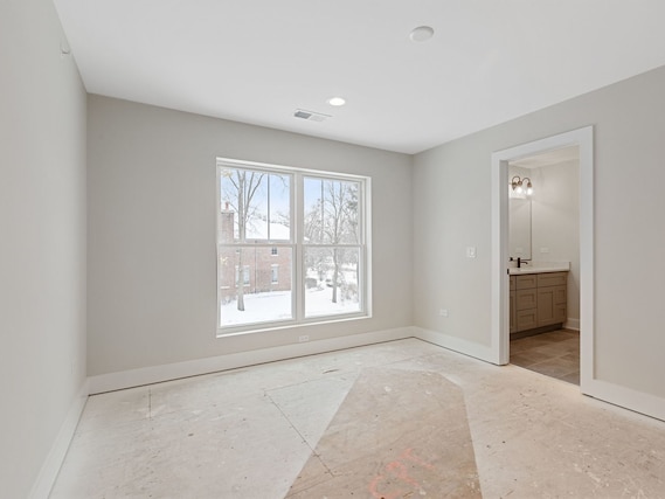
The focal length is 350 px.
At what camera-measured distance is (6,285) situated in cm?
147

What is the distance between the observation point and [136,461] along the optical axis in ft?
7.27

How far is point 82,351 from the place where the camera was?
3035 mm

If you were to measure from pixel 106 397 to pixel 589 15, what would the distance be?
455 cm

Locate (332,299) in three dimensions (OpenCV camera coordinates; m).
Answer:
(0.01, 0.67, 4.68)

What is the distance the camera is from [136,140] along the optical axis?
3.41 metres

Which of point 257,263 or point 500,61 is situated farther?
point 257,263

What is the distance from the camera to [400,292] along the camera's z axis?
5.03m

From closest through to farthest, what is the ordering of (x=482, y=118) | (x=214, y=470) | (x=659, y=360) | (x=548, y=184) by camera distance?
(x=214, y=470)
(x=659, y=360)
(x=482, y=118)
(x=548, y=184)

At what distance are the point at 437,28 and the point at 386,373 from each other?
3.04 m

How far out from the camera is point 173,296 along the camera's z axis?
3572mm

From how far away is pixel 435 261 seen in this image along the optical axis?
472 centimetres

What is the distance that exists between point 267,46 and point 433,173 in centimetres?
296

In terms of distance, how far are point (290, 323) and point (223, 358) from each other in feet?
2.81

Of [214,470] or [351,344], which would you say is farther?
[351,344]

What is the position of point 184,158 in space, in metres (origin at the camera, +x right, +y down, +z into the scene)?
(-1.50, -0.93, 3.63)

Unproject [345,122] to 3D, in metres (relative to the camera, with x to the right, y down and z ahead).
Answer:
(0.15, -1.40, 3.86)

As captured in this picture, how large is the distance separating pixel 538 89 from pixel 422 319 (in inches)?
124

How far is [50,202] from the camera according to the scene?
212 cm

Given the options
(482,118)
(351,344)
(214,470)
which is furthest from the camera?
(351,344)

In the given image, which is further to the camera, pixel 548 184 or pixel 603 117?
pixel 548 184

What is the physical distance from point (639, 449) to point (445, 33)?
116 inches

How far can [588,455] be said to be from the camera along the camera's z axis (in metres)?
2.10
